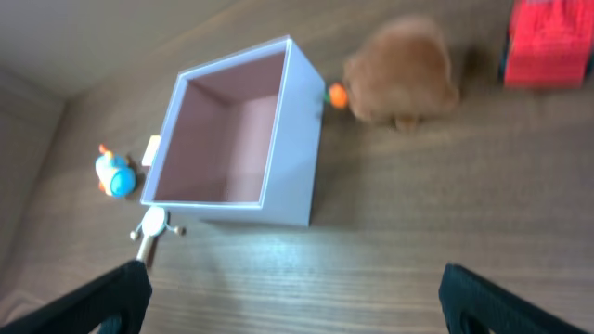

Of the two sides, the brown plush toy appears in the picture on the right.
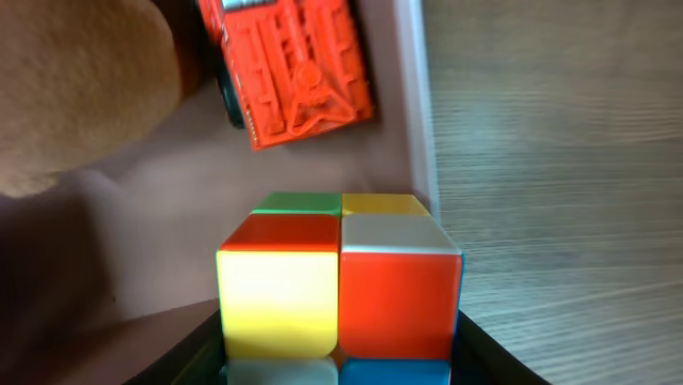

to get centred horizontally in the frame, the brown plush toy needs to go right.
